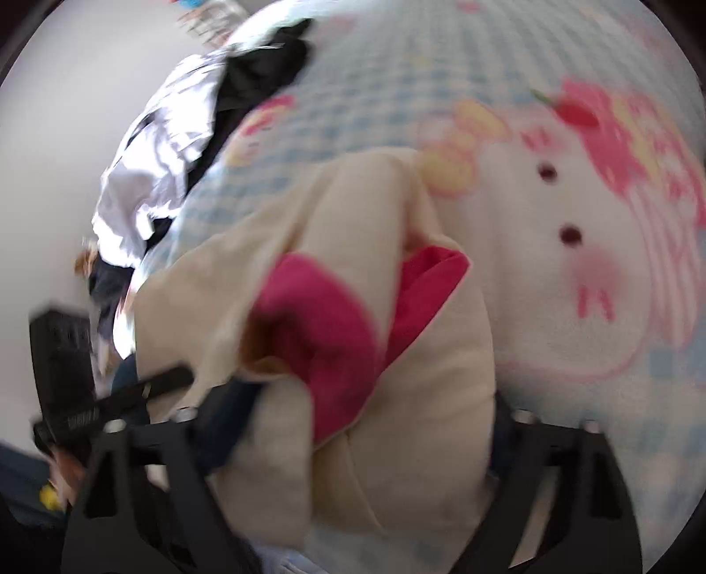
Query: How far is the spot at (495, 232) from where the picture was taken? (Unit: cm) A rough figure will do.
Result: approx. 11 cm
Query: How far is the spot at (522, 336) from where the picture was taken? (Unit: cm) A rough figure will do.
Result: approx. 9 cm
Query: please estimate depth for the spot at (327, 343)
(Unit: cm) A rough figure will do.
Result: approx. 8 cm
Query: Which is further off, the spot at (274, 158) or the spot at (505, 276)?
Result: the spot at (274, 158)
